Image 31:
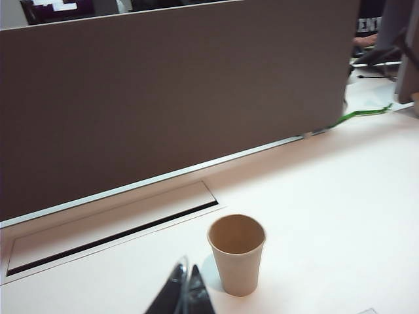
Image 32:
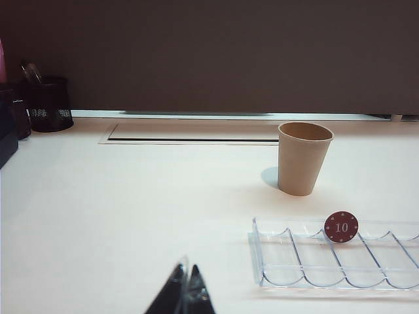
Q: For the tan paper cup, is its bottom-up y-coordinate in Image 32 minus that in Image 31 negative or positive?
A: positive
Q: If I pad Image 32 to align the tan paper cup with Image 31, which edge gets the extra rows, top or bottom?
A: top
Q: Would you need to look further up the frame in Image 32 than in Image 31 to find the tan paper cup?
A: yes
